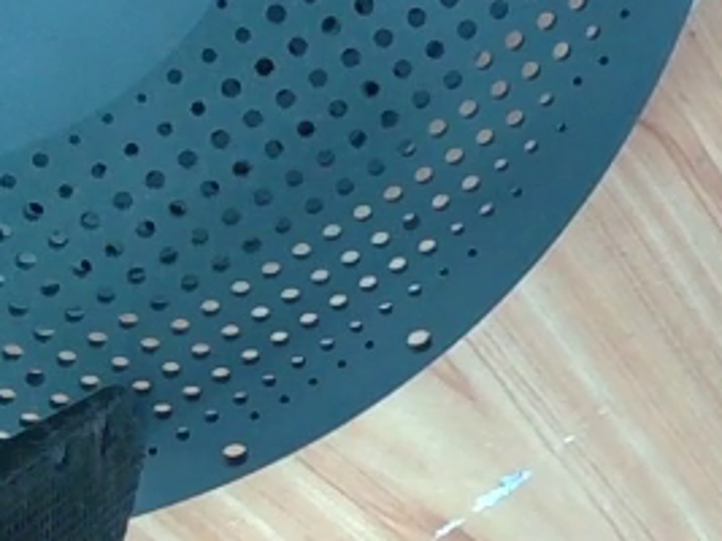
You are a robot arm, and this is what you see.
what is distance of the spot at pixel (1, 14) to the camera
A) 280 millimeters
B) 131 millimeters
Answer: B
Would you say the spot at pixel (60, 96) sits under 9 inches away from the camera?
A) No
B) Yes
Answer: B
